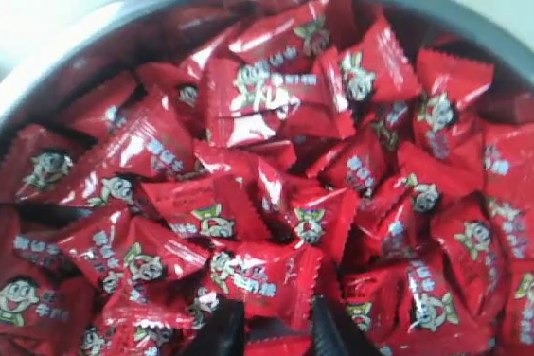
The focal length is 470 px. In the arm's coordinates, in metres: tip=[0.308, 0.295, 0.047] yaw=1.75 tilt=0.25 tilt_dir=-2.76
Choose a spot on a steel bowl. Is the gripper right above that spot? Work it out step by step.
Steel bowl: at (126, 33)
Where the gripper would land: (283, 299)
Gap right in the image ~ -0.051 m
Gap up in the image ~ 0.081 m
Image right, in the arm's axes = (cos(yaw), sin(yaw)) = (cos(1.75), sin(1.75)) = (-0.178, 0.984)
Image up, in the arm's axes = (-sin(yaw), cos(yaw)) = (-0.984, -0.178)
Move = gap right * image right + gap up * image up = -0.051 * (-0.178, 0.984) + 0.081 * (-0.984, -0.178) = (-0.071, -0.065) m
New position = tip + move = (0.308, 0.295) + (-0.071, -0.065) = (0.237, 0.230) m
Distance to move = sqrt((-0.071)**2 + (-0.065)**2) = 0.096 m
Lined up (within 0.02 m)? 0.096 >= 0.02, so no
